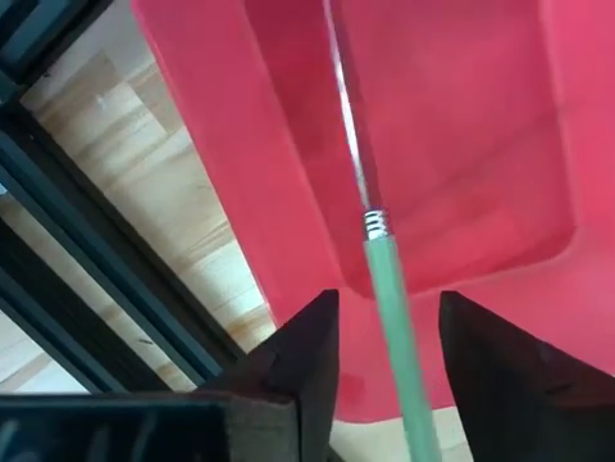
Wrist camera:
gripper approach distance the green-handled knife at (381,262): 1.8 centimetres
jaw alignment to the green-handled knife at (381,262): 0.2 centimetres left and 0.5 centimetres up
